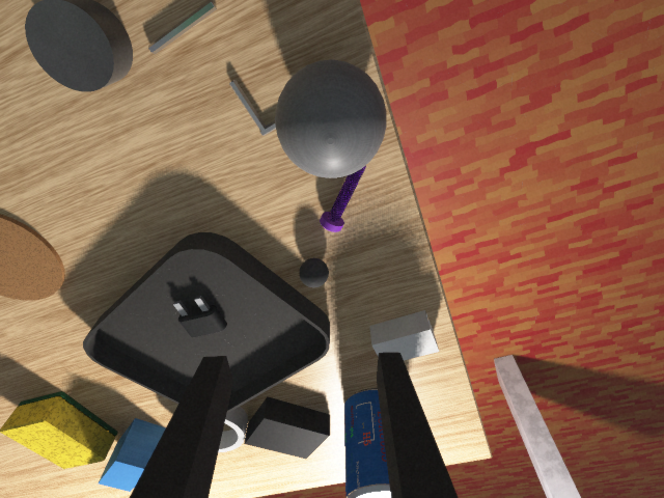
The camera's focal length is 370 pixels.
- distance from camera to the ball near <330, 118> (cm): 18.9
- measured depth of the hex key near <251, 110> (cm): 24.5
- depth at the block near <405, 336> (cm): 34.6
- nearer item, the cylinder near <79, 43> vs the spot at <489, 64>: cylinder near <79, 43>
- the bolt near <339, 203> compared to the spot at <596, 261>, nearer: bolt near <339, 203>
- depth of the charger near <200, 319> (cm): 34.4
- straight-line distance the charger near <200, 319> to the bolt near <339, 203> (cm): 17.7
